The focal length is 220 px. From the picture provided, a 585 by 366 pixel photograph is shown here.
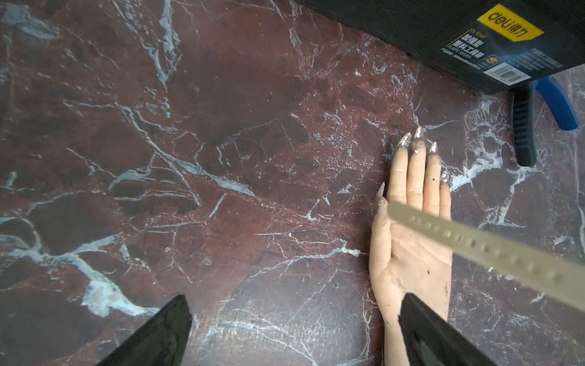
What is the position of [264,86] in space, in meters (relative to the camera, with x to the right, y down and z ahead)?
(-0.025, -0.080, 0.191)

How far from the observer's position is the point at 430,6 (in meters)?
0.173

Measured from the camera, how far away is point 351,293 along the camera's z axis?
0.208 meters

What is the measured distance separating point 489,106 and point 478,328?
255mm

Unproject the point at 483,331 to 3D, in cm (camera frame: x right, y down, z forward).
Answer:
(22.8, 16.5, 25.6)

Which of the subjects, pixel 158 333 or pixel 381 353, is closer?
pixel 158 333

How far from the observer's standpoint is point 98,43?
0.157 meters

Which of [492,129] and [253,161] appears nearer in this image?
[253,161]

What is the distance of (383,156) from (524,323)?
287 millimetres

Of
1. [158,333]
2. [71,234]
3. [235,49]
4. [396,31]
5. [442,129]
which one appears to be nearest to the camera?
[158,333]

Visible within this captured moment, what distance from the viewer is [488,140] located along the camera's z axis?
271 mm

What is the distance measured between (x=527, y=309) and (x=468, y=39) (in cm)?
32.4

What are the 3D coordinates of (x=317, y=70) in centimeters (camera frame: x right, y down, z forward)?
(2.4, -10.1, 20.6)

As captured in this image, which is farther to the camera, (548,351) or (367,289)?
(548,351)

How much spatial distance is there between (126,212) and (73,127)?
0.065m

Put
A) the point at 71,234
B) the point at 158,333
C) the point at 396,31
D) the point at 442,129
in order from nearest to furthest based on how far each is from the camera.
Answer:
the point at 158,333 < the point at 71,234 < the point at 396,31 < the point at 442,129

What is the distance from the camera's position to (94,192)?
154 millimetres

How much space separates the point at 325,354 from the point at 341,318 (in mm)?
32

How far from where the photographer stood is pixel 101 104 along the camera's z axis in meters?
0.156

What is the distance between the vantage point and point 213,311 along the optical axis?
17.3cm

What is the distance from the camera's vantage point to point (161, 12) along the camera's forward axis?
6.69 inches

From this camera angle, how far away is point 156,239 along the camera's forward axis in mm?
163

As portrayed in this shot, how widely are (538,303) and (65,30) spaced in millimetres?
567
